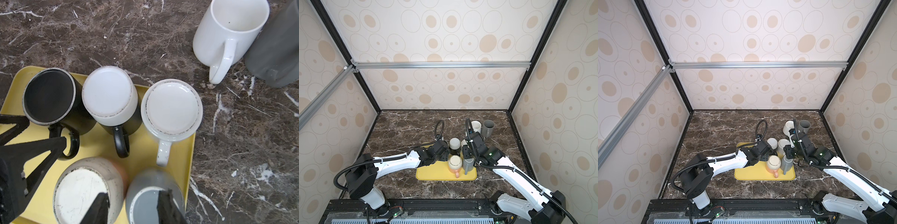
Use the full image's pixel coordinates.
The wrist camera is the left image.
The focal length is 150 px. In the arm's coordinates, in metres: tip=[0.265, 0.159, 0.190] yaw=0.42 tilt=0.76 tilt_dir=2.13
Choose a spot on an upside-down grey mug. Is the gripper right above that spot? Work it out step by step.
Upside-down grey mug: at (151, 197)
Going straight down, the gripper lands at: (141, 180)
Offset right in the image: about 0.010 m
Offset up in the image: about -0.013 m
Image right, in the arm's axes = (cos(yaw), sin(yaw)) = (cos(0.42), sin(0.42)) = (0.913, 0.408)
Image up, in the arm's axes = (-sin(yaw), cos(yaw)) = (-0.408, 0.913)
Move = offset right * image right + offset up * image up = 0.010 * (0.913, 0.408) + (-0.013) * (-0.408, 0.913) = (0.014, -0.008) m
Goal = tip + move = (0.265, 0.159) + (0.014, -0.008) = (0.279, 0.151) m
Length of the move = sqrt(0.014^2 + (-0.008)^2) = 0.016 m
Lined up (within 0.02 m)? 0.016 < 0.02, so yes
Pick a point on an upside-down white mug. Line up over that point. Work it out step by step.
Upside-down white mug: at (171, 108)
Going straight down, the gripper lands at: (141, 180)
Offset right in the image: about 0.042 m
Offset up in the image: about 0.083 m
Image right, in the arm's axes = (cos(yaw), sin(yaw)) = (cos(0.42), sin(0.42)) = (0.913, 0.408)
Image up, in the arm's axes = (-sin(yaw), cos(yaw)) = (-0.408, 0.913)
Move = offset right * image right + offset up * image up = 0.042 * (0.913, 0.408) + 0.083 * (-0.408, 0.913) = (0.004, 0.093) m
Goal = tip + move = (0.265, 0.159) + (0.004, 0.093) = (0.269, 0.252) m
Length of the move = sqrt(0.004^2 + 0.093^2) = 0.093 m
Lined up before the move (within 0.02 m)? 0.093 >= 0.02, so no
